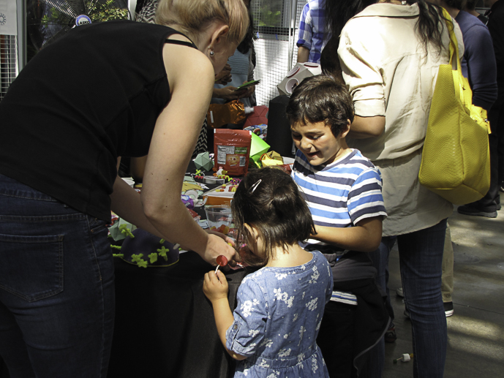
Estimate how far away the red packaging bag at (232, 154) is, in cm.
224.0
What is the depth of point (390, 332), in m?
2.340
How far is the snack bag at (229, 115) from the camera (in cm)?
315.6
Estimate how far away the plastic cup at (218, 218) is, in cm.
152.8
